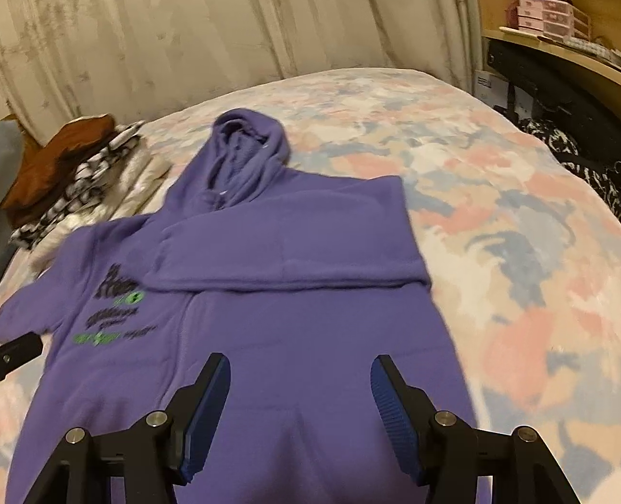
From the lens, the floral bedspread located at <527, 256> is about 30.3 cm away.
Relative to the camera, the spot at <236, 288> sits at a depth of 33.3 cm.
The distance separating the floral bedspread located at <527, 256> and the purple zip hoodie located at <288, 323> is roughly 31.0 cm.
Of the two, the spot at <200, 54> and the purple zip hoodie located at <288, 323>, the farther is the spot at <200, 54>.
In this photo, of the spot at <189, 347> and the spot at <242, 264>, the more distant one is the spot at <242, 264>.
